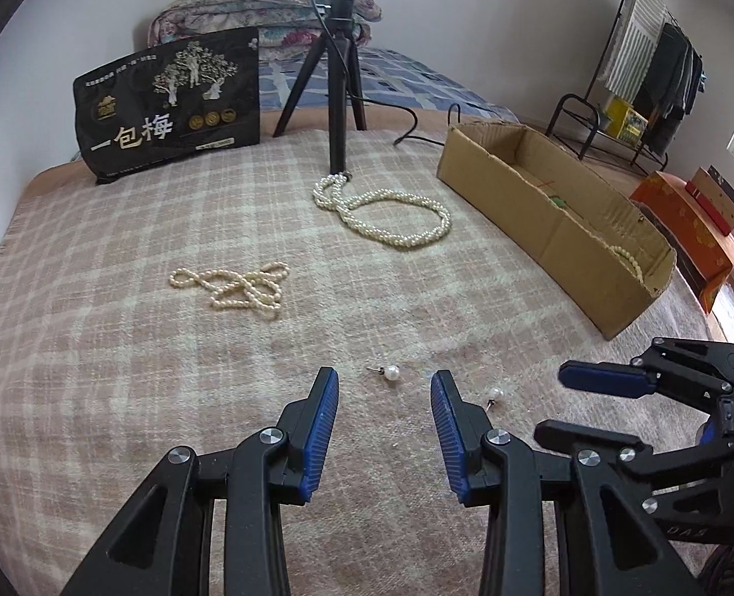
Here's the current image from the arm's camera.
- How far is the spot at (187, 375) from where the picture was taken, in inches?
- It's about 6.1in away.
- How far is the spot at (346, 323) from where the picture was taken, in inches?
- It's about 7.5in away.
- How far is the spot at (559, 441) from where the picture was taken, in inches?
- It's about 4.4in away.
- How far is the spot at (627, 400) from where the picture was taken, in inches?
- It's about 6.8in away.
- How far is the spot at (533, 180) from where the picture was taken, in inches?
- It's about 13.8in away.
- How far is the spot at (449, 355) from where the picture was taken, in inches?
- It's about 7.3in away.
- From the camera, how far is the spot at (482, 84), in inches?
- It's roughly 56.0in from the lens.
